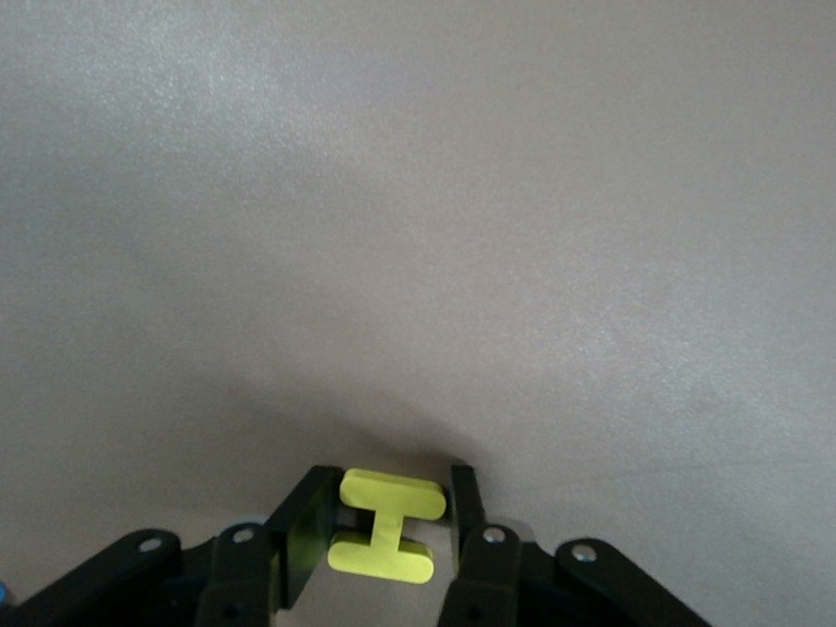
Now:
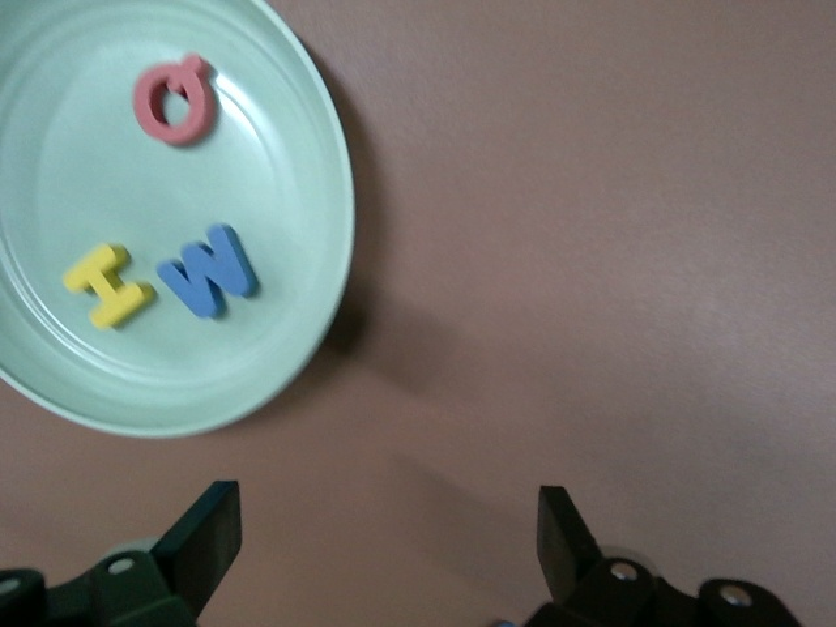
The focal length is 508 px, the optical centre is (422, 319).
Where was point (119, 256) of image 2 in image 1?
out of view
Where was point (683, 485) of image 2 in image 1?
[224, 313]
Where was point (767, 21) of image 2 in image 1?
out of view
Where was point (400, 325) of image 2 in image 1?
out of view
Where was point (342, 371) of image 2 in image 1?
out of view
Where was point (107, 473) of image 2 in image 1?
out of view
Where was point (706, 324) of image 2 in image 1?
[220, 44]
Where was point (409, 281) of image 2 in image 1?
out of view
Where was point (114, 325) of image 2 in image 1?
out of view
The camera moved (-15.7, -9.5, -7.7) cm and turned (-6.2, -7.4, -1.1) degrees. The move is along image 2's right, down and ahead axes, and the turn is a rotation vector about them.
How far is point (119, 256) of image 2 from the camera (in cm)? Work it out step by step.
Same point in image 1: out of view, so can't triangulate
Depth ~ 22.6 cm
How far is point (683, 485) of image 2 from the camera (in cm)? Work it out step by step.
Same point in image 1: (224, 313)
Lens distortion: small
With the camera's turn undone = (224, 313) rotated by (6.2, 7.4, 1.1) degrees = (296, 256)
Disparity in x = 296 - 683 = -387 px
Pixels from centre = 296 - 422 = -126 px
Depth = (focal length * move right - pixels from centre * move ahead) / disparity = (508 * (-15.7) - (-126) * (-7.7)) / (-387) = (-7975.6 - 970.2) / (-387) = -8945.8 / (-387) = 23.1 cm
